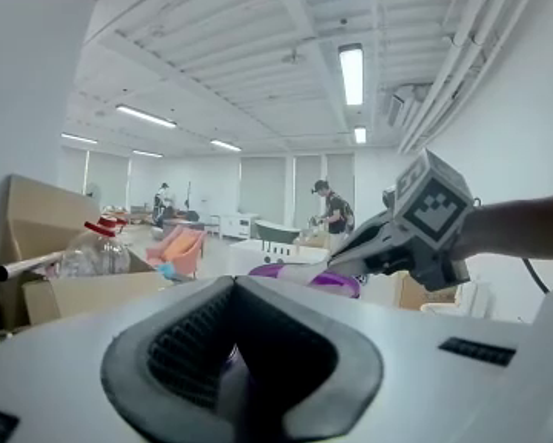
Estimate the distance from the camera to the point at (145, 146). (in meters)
4.40 m
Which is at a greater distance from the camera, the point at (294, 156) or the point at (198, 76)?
The point at (294, 156)
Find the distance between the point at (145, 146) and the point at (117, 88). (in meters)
2.08 m
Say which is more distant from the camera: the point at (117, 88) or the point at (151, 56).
The point at (117, 88)
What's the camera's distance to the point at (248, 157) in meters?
5.08 m
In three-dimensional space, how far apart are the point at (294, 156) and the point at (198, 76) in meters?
2.91 m
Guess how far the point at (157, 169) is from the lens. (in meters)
5.01 m
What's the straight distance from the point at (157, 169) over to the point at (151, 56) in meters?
3.62 m
